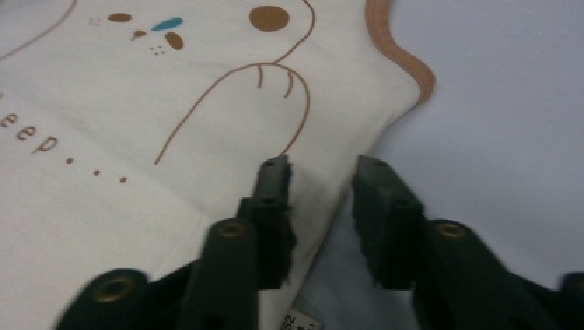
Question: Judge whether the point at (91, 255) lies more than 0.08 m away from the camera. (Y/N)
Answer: Y.

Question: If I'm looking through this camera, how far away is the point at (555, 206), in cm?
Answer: Close to 10.1 cm.

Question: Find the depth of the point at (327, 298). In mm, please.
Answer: 94 mm.

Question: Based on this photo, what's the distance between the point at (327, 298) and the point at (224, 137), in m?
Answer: Estimated: 0.072 m.

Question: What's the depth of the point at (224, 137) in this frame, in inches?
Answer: 4.9 in or so.

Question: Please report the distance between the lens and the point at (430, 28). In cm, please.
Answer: It's about 14.4 cm away.

